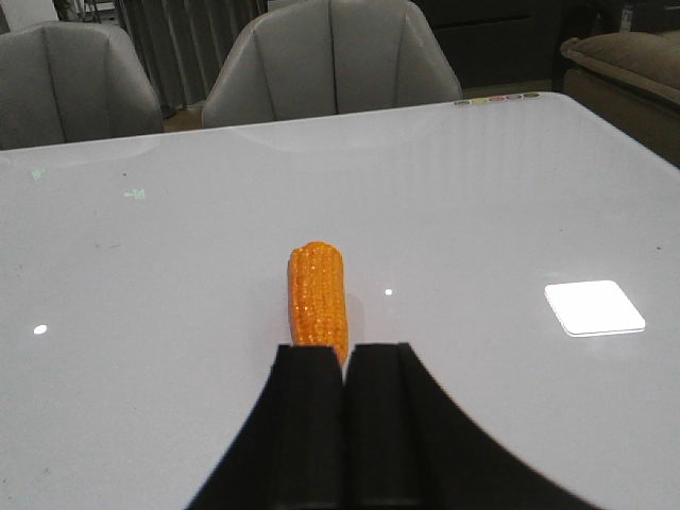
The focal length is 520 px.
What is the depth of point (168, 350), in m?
0.395
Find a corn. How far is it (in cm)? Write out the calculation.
Location: (317, 312)
Edges: (289, 305), (343, 301)
Apparent span = sqrt((343 - 289)^2 + (305 - 301)^2) = 54 px
Real span ≈ 3.8 cm
Depth = focal length * real span / apparent span = 520 * 3.8 / 54 = 36.6 cm
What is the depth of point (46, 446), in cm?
32.8
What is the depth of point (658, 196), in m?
0.530
